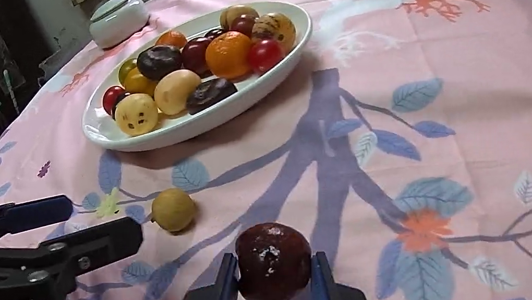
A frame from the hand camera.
Q: For someone standing in front of the camera and facing it, is the small yellow-brown fruit at column 173, row 210 to their right or left?
A: Right
Q: Suppose scene points in front of the lens get negative z values. Which object's z is the minimum of the two, the dark red plum at column 274, row 270 or the small yellow-brown fruit at column 173, row 210?
A: The small yellow-brown fruit
Q: Which object has less sideways clearance from the picture's left border, the dark red plum at column 274, row 270 or the small yellow-brown fruit at column 173, row 210?
A: The small yellow-brown fruit
Q: If you edit the photo so the dark red plum at column 274, row 270 and the pale lidded jar at column 119, row 18 trade places, would the dark red plum at column 274, row 270 then be on the right or left of the pale lidded jar at column 119, row 18?
A: Left
